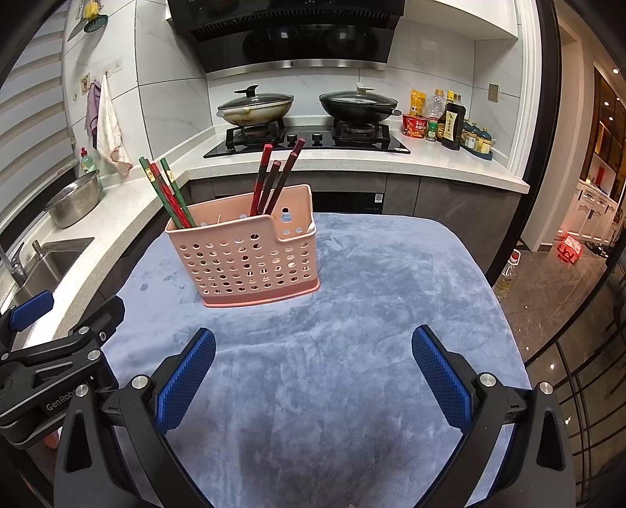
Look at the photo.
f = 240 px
i need the depth for the spot at pixel [278, 383]
Report lengths in inches.
Answer:
I'd estimate 10.0 in.
i need the depth for the spot at pixel [362, 379]
Report lengths in inches.
Answer:
I'd estimate 10.0 in.
i need the depth for the spot at pixel [393, 362]
Report lengths in inches.
Answer:
I'd estimate 10.5 in.
